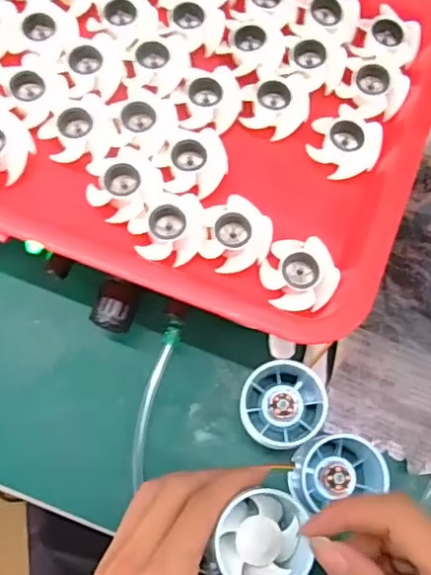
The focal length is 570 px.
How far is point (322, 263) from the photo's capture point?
1.083 ft

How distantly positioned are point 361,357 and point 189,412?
0.122 metres

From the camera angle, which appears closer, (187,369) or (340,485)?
(340,485)

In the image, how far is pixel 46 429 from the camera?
0.394 meters

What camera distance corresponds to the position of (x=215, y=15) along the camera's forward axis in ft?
1.273

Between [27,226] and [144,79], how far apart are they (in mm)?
122

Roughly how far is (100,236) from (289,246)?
0.368 feet

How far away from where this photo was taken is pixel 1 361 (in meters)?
0.402

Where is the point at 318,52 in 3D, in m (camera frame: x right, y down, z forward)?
(0.067, -0.151, 0.379)

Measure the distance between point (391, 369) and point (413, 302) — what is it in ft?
0.157

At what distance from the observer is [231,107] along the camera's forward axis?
1.216 feet

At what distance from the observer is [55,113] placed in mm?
370

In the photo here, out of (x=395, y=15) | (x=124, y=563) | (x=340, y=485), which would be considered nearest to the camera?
(x=124, y=563)

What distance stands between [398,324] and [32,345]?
25.3cm

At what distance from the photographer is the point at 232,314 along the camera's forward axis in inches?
12.75

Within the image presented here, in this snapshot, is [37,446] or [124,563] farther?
[37,446]

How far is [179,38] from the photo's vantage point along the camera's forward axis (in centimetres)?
38.4

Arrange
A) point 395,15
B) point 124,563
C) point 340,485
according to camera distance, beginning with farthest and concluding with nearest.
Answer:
point 395,15
point 340,485
point 124,563

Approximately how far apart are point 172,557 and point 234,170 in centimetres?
23.1

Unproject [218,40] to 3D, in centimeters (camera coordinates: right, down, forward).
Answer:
(0.3, -16.1, 38.8)

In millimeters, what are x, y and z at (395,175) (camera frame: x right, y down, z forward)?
(106, -66, 338)

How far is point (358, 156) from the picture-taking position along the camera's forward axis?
362 millimetres
